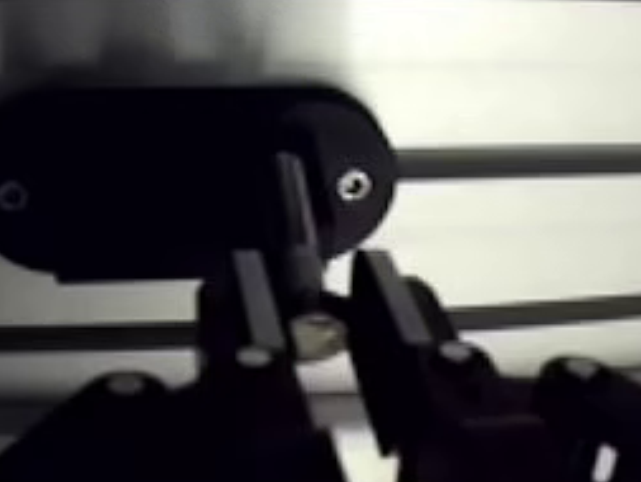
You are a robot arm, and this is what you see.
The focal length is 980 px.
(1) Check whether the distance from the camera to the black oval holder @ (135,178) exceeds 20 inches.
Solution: Nope.
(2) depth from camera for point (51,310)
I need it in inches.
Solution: ~9.8 inches.
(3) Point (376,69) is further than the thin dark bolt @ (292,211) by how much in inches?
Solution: ~1.6 inches.
